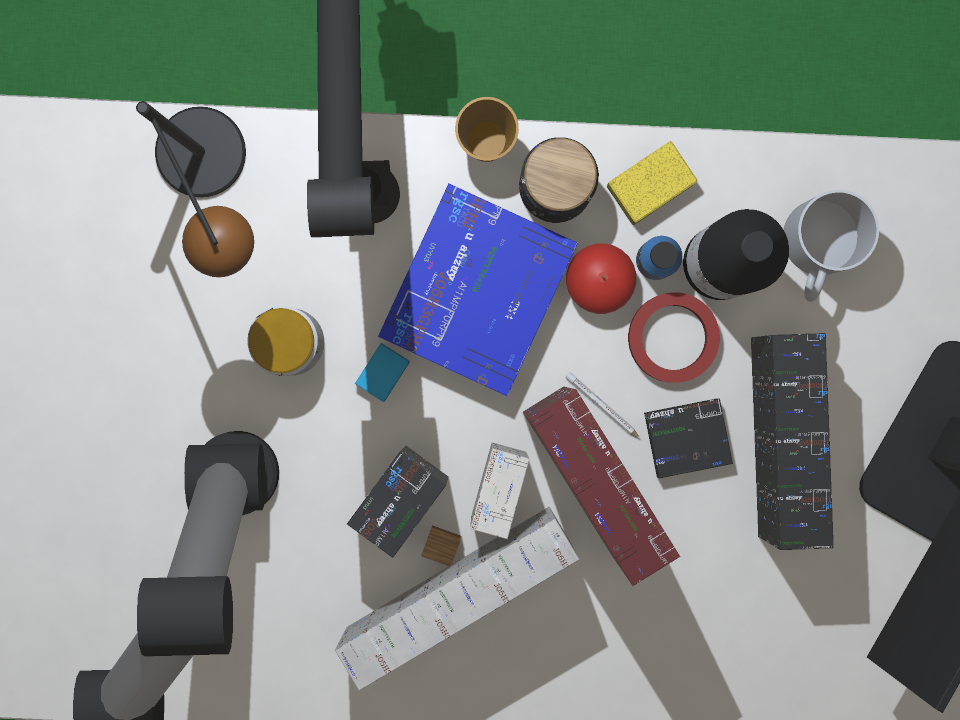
(1) What distance is the pencil located at 602,404 from the camera at? (Unit: feet) A rough figure will do. Format: JSON
Solution: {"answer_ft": 7}
(2) need distance pixel 914,555 to the block located at 441,546
(Unit: feet) A rough figure will do. Format: JSON
Solution: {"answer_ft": 2}
(3) Looking at this photo, is the block located at 441,546 or the ball located at 227,238 farther from where the picture was taken? Format: JSON
Solution: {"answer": "block"}
(4) Taking depth into account, what's the distance between the pencil located at 602,404 and the ball located at 227,238? (Unit: feet) A rough figure will do. Format: JSON
Solution: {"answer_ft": 2}
(5) What distance separates pixel 717,411 from the camera? (Unit: feet) A rough figure will do. Format: JSON
Solution: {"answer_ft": 7}
(6) is the camera less than 4ft away from pixel 290,327
Format: JSON
Solution: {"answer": false}
